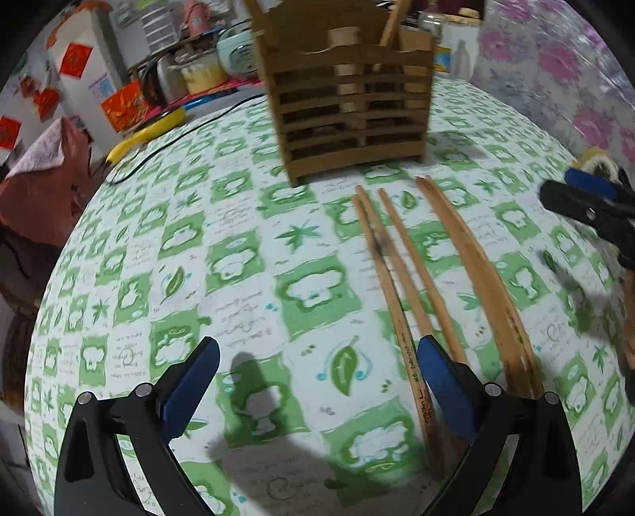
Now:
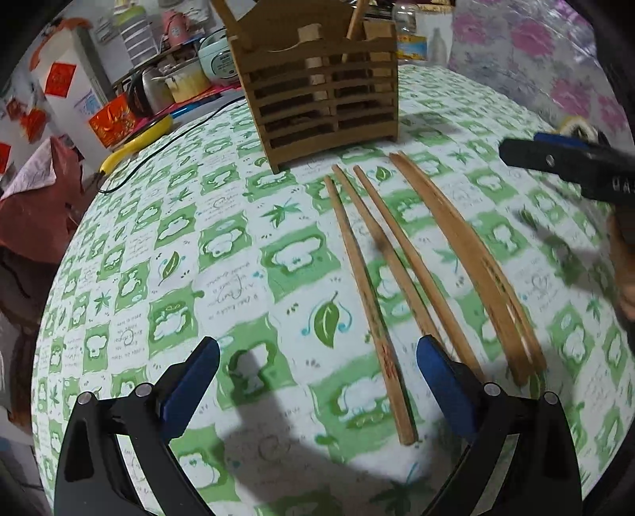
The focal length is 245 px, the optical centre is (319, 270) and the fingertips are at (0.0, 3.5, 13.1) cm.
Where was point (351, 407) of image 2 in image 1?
[362, 455]
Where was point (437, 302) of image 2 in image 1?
[456, 351]
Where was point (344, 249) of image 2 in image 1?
[366, 287]
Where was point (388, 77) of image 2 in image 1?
[421, 94]
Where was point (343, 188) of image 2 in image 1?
[366, 214]
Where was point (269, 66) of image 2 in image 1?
[297, 69]
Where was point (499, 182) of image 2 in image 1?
[524, 218]
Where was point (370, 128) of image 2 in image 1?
[397, 146]
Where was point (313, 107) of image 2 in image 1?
[340, 119]
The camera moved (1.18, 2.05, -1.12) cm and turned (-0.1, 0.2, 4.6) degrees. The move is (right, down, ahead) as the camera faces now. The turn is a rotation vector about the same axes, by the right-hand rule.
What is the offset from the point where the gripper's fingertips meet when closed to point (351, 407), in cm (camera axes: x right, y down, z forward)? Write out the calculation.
Match in image 1: (362, 455)
Lens distortion: too large to triangulate
Depth ≈ 10.0 cm
Right of the camera ≈ 1.5 cm
Down from the camera ≈ 6.3 cm
Offset = (right, down, depth) - fingertips = (1.5, 6.3, 10.0) - (0.0, 3.5, 13.1) = (1.5, 2.8, -3.1) cm
Between the fingers? no
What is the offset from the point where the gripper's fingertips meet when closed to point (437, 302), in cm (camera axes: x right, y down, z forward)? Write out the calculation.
Match in image 1: (456, 351)
Lens distortion: too large to triangulate
Depth ≈ 12.2 cm
Right of the camera ≈ 6.5 cm
Down from the camera ≈ 1.8 cm
Offset = (right, down, depth) - fingertips = (6.5, 1.8, 12.2) - (0.0, 3.5, 13.1) = (6.5, -1.7, -0.9) cm
Between the fingers? no
